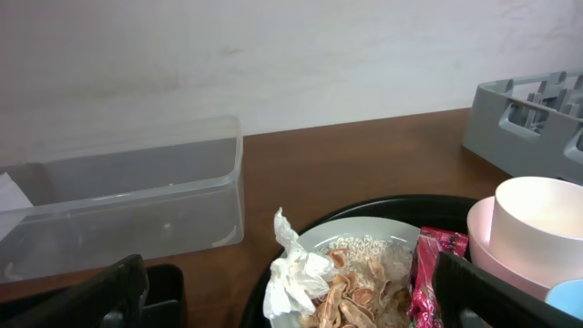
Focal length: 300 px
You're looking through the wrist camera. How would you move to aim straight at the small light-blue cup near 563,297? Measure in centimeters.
It needs 15.9cm to the right and 7.2cm down.
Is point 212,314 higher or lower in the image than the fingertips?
Point 212,314 is lower in the image.
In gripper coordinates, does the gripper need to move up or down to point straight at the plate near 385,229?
Shift down.
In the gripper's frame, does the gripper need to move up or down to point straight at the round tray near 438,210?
Go down.
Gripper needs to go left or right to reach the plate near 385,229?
My answer: right.
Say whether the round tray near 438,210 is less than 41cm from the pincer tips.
Yes.
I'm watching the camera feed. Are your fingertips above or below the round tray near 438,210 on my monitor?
In the image, the fingertips are below the round tray near 438,210.
